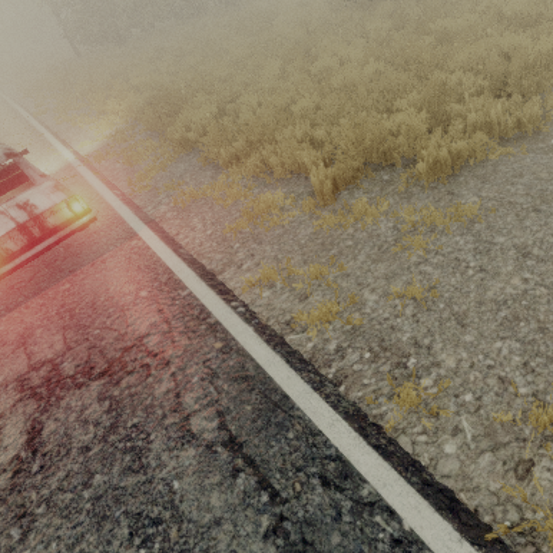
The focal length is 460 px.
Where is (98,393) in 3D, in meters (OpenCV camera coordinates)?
(-1.57, 1.04, 4.32)

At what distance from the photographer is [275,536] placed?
274 centimetres

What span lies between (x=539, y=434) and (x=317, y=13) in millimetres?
15032

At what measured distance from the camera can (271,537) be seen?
2747mm

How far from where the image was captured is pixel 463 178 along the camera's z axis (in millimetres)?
5213

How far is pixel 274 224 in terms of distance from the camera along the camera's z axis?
233 inches

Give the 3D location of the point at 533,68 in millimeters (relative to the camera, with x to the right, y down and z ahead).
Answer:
(3951, -3198, 6601)

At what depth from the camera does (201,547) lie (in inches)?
113

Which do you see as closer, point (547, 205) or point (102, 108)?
point (547, 205)

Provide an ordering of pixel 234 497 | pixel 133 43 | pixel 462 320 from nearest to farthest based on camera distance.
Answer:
pixel 234 497 → pixel 462 320 → pixel 133 43

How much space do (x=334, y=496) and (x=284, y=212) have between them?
13.0 ft

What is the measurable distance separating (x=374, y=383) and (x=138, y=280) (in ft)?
11.1

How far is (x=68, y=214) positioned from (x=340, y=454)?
483 centimetres

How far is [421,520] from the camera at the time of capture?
8.27ft

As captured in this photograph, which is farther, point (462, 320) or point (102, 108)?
point (102, 108)

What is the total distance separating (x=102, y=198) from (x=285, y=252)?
4594 mm

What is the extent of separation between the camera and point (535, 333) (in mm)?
3295

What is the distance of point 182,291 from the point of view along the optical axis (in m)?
5.22

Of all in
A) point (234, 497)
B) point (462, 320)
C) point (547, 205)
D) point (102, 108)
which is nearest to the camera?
point (234, 497)

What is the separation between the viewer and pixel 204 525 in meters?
2.97

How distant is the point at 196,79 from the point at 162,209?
543cm

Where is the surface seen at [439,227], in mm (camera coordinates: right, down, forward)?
(1729, -522, 4676)

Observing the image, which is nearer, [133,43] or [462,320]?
[462,320]
